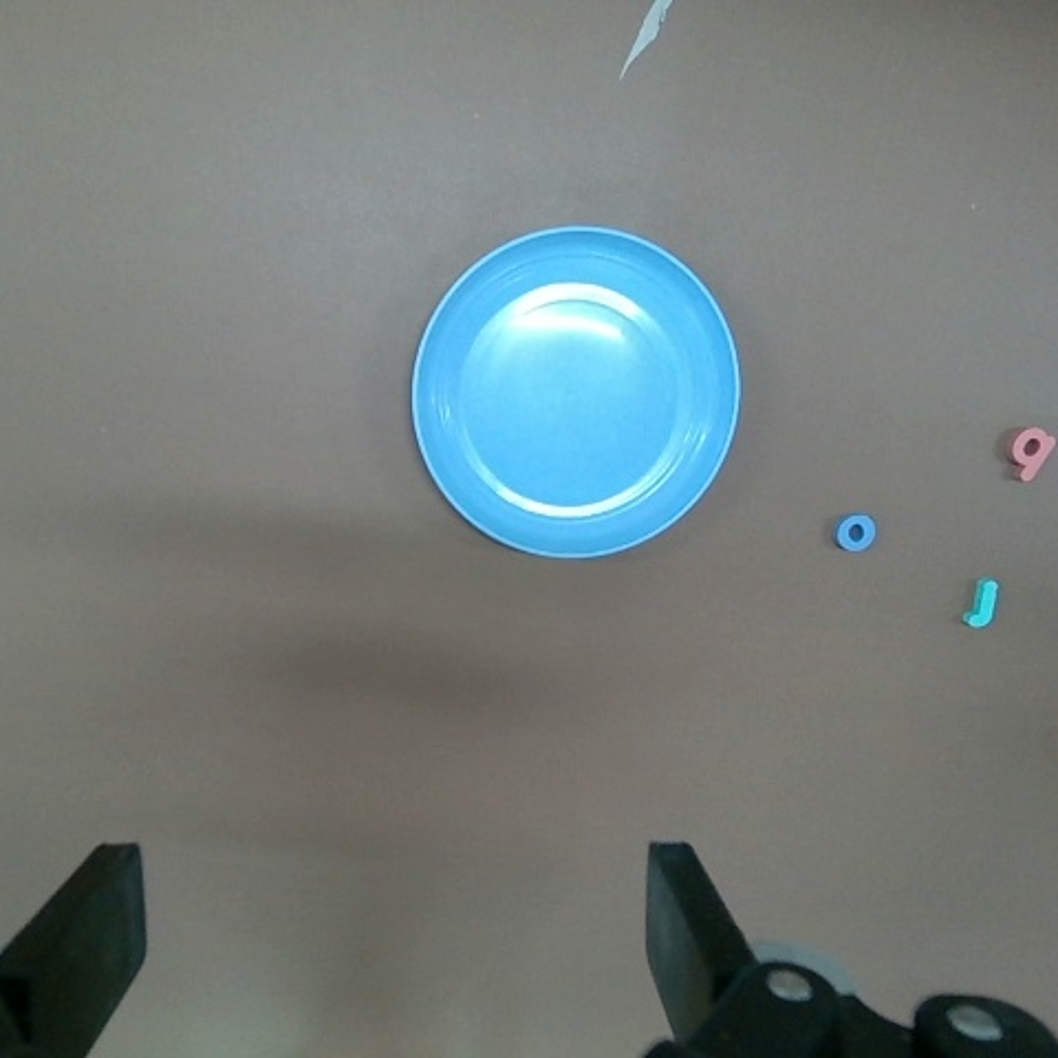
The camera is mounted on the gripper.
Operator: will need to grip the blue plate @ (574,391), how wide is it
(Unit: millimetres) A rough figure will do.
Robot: 198 millimetres.
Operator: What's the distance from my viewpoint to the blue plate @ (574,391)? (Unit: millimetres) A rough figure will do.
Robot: 528 millimetres.
